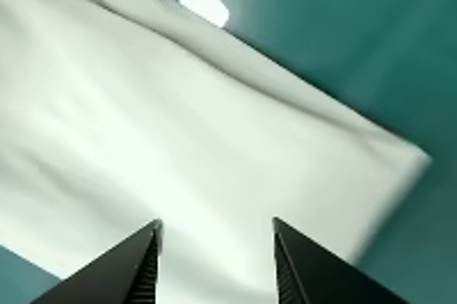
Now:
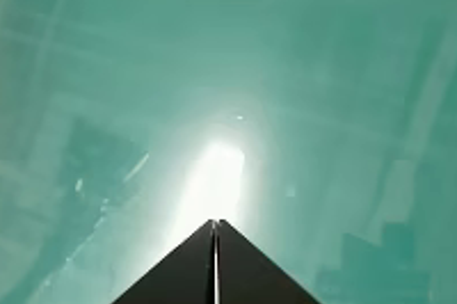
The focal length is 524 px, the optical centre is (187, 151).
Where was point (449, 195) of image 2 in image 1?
out of view
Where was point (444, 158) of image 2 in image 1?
out of view
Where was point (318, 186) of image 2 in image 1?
out of view
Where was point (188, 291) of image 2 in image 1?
on the gripper
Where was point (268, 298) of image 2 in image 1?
on the gripper
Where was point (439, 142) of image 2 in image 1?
out of view
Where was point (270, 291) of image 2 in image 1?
on the gripper
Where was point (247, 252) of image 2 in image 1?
on the gripper
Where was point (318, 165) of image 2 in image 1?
out of view
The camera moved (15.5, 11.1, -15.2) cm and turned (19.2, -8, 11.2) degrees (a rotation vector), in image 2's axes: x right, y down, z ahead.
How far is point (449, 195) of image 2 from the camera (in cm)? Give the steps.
Same point in image 1: out of view, so can't triangulate
Estimated depth ~ 33.4 cm
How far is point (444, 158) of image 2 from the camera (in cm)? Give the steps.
Same point in image 1: out of view, so can't triangulate
Estimated depth ~ 33.9 cm
